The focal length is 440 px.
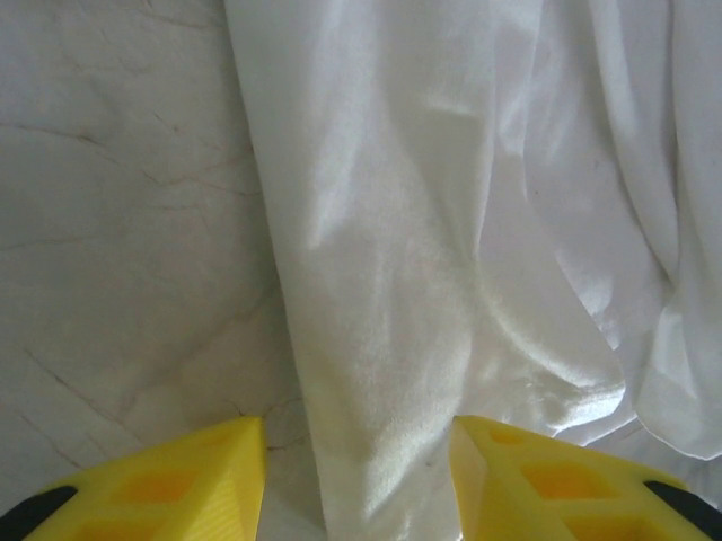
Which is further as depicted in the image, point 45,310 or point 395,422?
point 395,422

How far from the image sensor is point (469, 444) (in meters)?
0.08

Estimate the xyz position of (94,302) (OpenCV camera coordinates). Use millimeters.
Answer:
(-46, 5, 78)

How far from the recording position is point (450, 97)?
0.10m

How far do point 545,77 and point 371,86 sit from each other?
0.06 m

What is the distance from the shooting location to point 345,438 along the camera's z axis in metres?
0.10

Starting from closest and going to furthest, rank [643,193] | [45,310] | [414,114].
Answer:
1. [45,310]
2. [414,114]
3. [643,193]

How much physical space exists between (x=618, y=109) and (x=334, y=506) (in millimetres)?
146

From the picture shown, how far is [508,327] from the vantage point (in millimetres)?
122

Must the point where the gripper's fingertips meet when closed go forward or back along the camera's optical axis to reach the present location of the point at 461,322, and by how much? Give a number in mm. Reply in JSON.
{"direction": "forward", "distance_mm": 22}

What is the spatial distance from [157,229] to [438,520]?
10.6 centimetres

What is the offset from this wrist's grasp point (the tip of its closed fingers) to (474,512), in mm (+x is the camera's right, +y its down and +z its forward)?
(20, 7, -16)

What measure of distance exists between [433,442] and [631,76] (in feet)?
0.43

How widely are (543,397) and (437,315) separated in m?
0.05

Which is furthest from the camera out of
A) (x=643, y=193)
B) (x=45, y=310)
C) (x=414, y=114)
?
(x=643, y=193)

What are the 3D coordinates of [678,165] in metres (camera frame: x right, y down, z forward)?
(0.123, -0.041, 0.166)

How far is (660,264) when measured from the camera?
0.576 ft

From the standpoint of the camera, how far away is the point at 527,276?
4.86 inches

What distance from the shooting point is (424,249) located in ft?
0.35

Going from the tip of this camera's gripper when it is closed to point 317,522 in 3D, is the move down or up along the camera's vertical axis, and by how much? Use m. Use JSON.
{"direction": "down", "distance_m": 0.028}

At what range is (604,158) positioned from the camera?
145 mm

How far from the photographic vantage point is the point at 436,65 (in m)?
0.10

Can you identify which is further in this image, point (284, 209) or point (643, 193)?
point (643, 193)

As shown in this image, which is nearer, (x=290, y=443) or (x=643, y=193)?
(x=290, y=443)

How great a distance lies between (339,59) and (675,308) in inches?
7.00

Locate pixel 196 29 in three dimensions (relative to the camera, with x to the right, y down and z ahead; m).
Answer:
(-0.028, -0.043, 0.078)

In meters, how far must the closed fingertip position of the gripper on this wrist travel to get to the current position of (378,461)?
0.01
